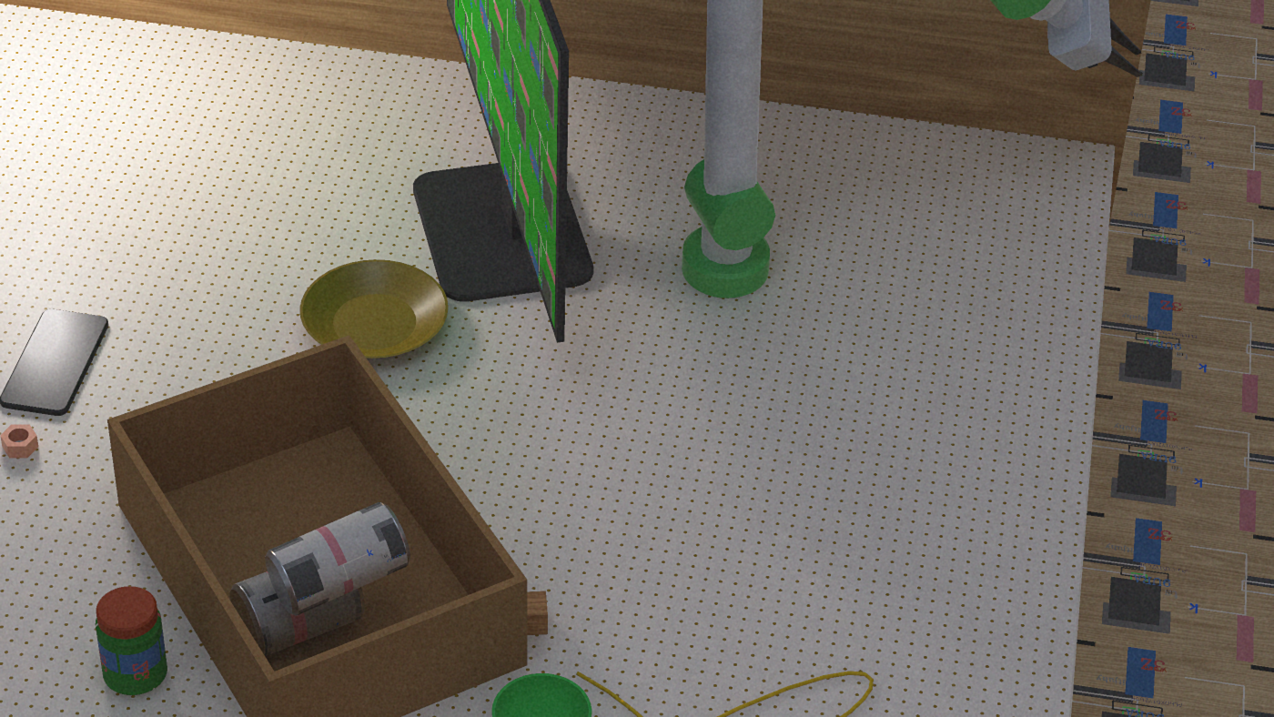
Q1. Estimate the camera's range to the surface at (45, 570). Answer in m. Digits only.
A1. 2.8

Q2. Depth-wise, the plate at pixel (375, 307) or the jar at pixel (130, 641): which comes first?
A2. jar

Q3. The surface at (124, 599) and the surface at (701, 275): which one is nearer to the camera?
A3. surface at (124, 599)

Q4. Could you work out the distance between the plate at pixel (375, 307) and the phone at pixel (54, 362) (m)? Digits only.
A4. 0.3

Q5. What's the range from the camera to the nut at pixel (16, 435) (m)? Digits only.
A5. 2.9

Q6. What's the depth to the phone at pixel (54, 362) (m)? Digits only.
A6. 3.0

